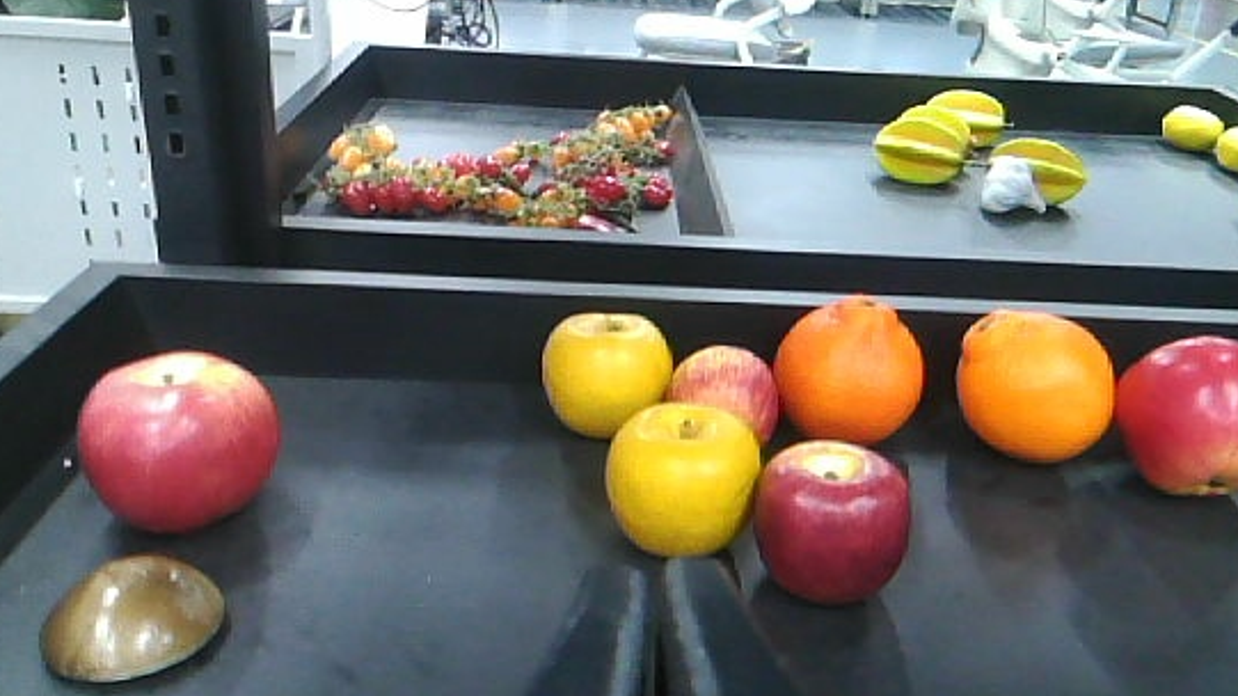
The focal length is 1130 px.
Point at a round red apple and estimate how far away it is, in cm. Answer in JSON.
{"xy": [179, 426], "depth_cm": 55.5}
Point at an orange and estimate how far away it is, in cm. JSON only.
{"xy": [850, 360], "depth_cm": 68.7}
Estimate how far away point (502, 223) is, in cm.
107.5
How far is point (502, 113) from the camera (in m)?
1.469
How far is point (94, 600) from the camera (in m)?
0.496
